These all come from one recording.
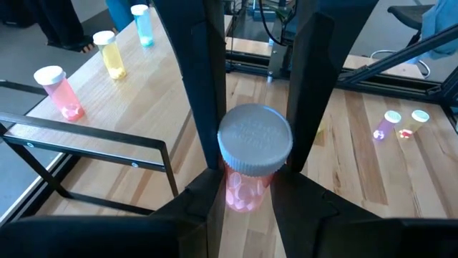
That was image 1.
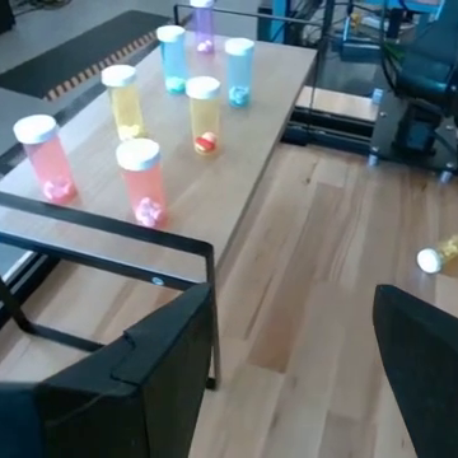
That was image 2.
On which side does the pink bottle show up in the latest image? left
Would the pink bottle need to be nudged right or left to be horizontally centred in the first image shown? right
